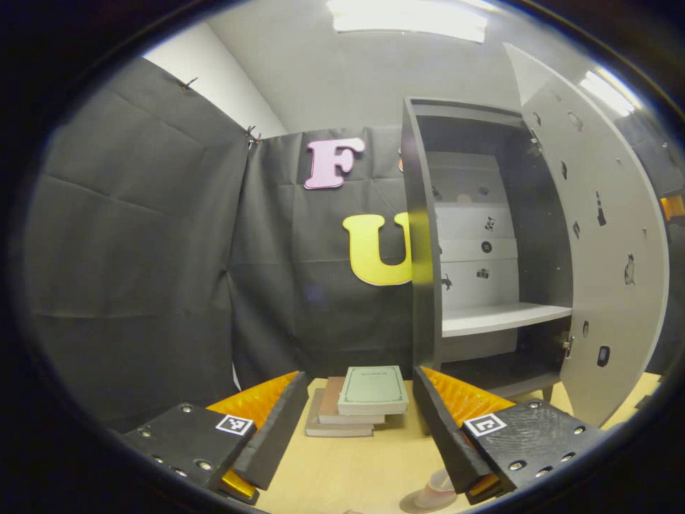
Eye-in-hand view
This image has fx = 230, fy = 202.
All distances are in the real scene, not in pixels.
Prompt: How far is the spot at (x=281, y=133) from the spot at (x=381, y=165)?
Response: The distance is about 195.1 cm.

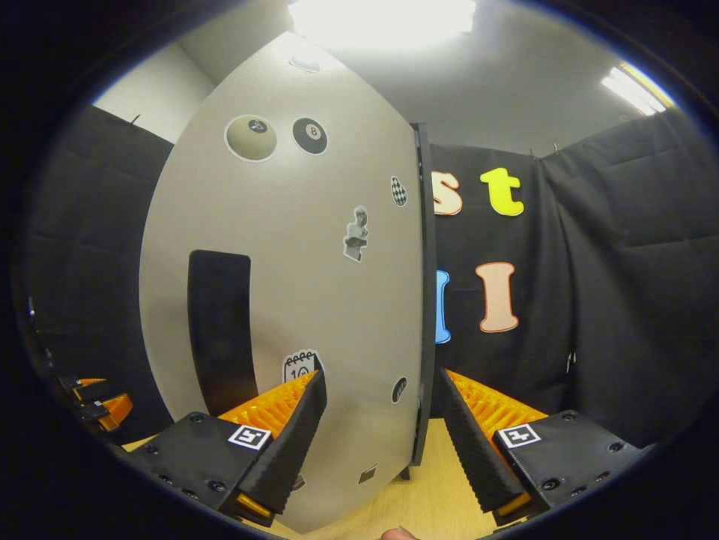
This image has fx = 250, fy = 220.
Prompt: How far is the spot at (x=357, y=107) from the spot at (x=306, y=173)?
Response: The distance is about 16.8 cm.

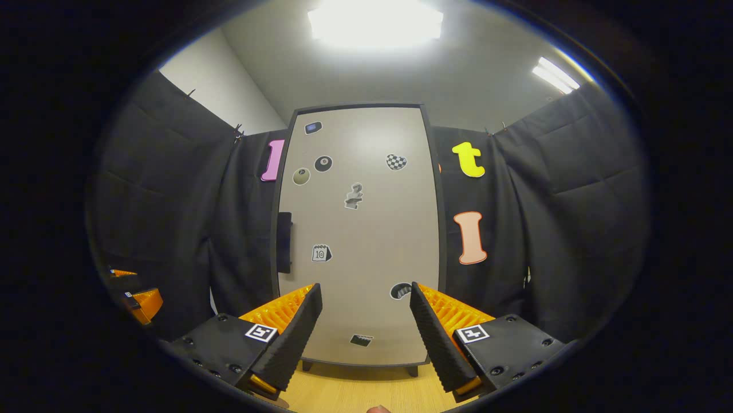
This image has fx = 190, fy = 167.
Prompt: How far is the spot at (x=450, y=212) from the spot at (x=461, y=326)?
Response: The distance is about 90.7 cm.

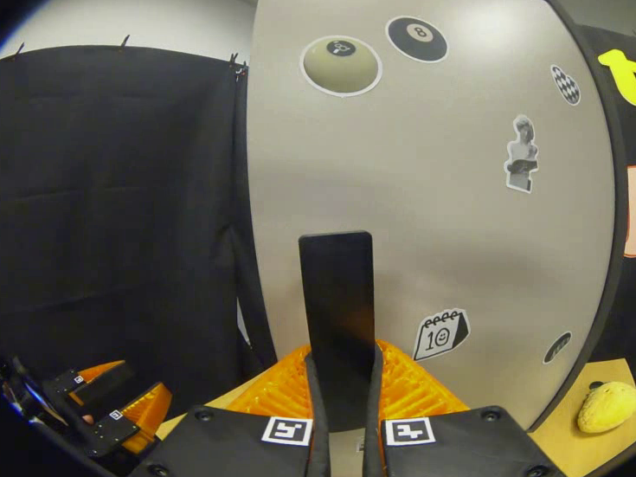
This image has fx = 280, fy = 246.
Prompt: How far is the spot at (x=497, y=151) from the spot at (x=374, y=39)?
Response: The distance is about 12.7 cm.

